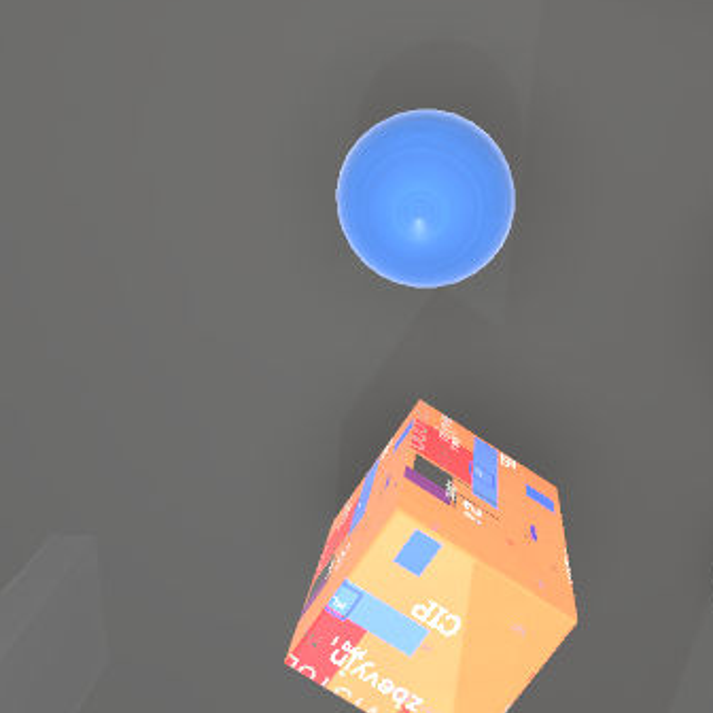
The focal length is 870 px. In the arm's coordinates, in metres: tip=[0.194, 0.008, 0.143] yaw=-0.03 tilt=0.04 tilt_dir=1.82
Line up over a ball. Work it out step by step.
Ball: pixel (425, 198)
Going straight down, the gripper lands at: (486, 255)
Offset right in the picture ≈ -0.018 m
Offset up in the picture ≈ 0.019 m
Picture right, in the arm's axes = (cos(yaw), sin(yaw)) = (cos(-0.03), sin(-0.03)) = (1.000, -0.030)
Picture up, in the arm's axes = (-sin(yaw), cos(yaw)) = (0.030, 1.000)
Move = offset right × picture right + offset up × picture up = -0.018 × (1.000, -0.030) + 0.019 × (0.030, 1.000) = (-0.017, 0.020) m
Target = tip + move = (0.194, 0.008) + (-0.017, 0.020) = (0.177, 0.028) m
Distance to move = √((-0.017)² + 0.020²) = 0.026 m
Lined up to begin with (within 0.02 m)? 0.026 ≥ 0.02, so no
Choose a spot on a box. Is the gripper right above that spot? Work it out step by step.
Box: pixel (438, 586)
Going straight down, the gripper lands at: (486, 255)
Offset right in the picture ≈ -0.011 m
Offset up in the picture ≈ -0.087 m
Picture right, in the arm's axes = (cos(yaw), sin(yaw)) = (cos(-0.03), sin(-0.03)) = (1.000, -0.030)
Picture up, in the arm's axes = (-sin(yaw), cos(yaw)) = (0.030, 1.000)
Move = offset right × picture right + offset up × picture up = -0.011 × (1.000, -0.030) + (-0.087) × (0.030, 1.000) = (-0.014, -0.087) m
Target = tip + move = (0.194, 0.008) + (-0.014, -0.087) = (0.180, -0.079) m
Distance to move = √((-0.014)² + (-0.087)²) = 0.088 m
Lined up (within 0.02 m)? 0.088 ≥ 0.02, so no
